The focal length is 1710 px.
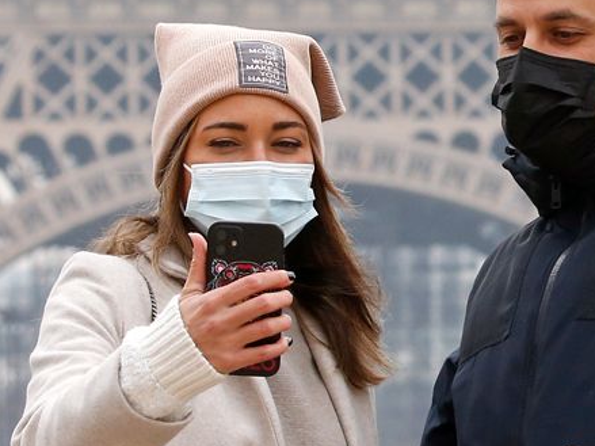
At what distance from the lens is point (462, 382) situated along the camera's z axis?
97.0 inches

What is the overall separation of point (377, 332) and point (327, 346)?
0.11 m

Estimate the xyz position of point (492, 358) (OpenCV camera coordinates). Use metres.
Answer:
(0.27, 0.19, 2.39)

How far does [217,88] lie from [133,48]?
70.0 ft

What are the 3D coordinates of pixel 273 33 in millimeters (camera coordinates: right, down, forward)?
(-37, -288, 2601)

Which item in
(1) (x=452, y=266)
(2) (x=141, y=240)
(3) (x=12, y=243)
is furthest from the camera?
(1) (x=452, y=266)

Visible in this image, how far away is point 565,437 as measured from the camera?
2213 mm

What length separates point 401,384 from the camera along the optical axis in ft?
107

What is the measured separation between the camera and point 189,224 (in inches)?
101

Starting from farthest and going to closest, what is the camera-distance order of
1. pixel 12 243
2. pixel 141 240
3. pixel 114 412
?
pixel 12 243, pixel 141 240, pixel 114 412

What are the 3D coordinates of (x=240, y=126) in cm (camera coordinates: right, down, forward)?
(-8, -14, 247)

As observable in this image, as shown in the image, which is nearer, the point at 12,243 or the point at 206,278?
the point at 206,278

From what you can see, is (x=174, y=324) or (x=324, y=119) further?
(x=324, y=119)

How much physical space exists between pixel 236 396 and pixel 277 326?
355 millimetres

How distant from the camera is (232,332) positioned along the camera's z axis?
2.10 m

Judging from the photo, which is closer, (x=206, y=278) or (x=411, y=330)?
(x=206, y=278)

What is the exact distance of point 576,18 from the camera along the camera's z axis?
232cm

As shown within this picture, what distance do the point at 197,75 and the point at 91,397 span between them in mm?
568

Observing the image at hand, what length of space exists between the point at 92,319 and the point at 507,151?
2.23 feet

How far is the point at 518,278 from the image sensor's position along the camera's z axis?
2.42 meters

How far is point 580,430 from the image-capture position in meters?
2.20

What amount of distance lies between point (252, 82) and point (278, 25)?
2195 cm

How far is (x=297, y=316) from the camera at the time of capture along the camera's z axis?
2.66 meters
